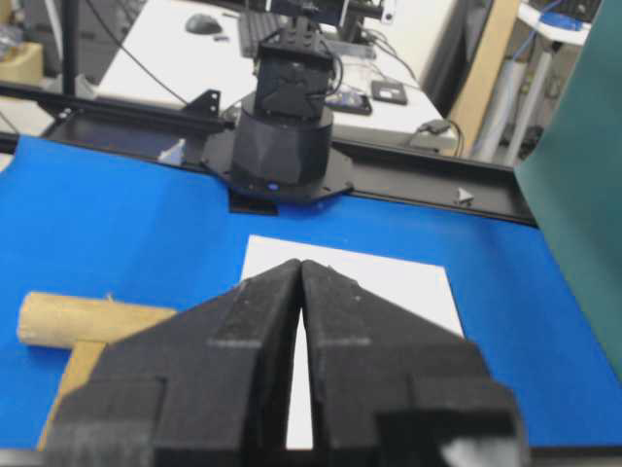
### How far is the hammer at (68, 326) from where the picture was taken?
Maybe 0.476 m.

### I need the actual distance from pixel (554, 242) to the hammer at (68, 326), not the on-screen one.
Just about 0.548 m.

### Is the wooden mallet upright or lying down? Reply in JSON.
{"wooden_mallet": "lying down"}

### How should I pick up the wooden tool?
Grip it around its handle, keeping in mind that the thick cylindrical head may make that end heavier.

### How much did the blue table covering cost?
I can't tell what the blue covering cost from the photo.

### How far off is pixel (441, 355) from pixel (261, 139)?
About 0.654 m apart.

